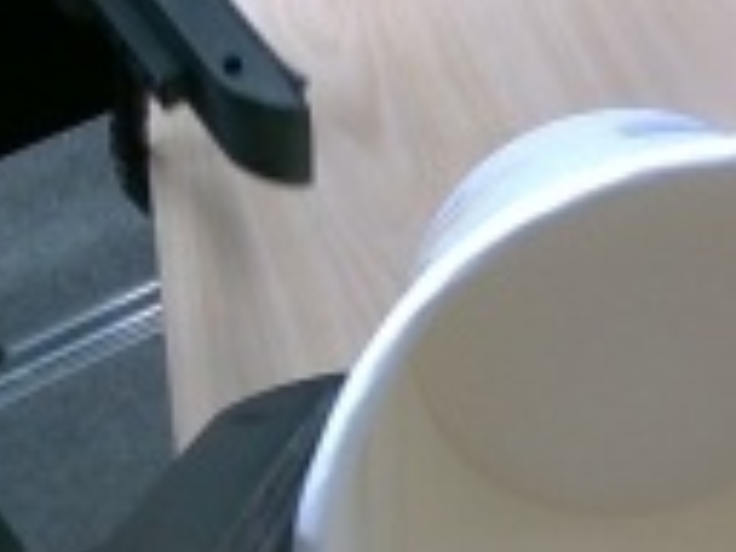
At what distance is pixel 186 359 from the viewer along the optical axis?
35.1 centimetres

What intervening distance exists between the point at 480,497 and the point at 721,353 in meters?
0.034

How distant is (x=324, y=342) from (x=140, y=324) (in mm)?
1169

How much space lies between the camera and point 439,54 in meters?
0.402

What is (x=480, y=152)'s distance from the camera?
1.179 feet

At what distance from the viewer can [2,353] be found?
1537mm

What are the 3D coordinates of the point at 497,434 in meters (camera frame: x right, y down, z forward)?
(0.016, 0.020, 0.154)

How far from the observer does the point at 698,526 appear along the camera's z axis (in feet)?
0.492

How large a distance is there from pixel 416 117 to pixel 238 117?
0.206 m

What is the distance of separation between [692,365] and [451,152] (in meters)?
0.223

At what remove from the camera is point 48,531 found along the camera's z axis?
1310 millimetres

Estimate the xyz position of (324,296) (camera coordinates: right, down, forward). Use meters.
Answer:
(-0.010, 0.006, 0.345)

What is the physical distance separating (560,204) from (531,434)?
0.276 ft

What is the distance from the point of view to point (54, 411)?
1435mm

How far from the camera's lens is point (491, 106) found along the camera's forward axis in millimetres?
373

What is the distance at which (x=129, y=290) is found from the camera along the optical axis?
1.530 meters

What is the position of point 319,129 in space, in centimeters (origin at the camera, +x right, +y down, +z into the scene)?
(-1.3, -4.4, 40.1)
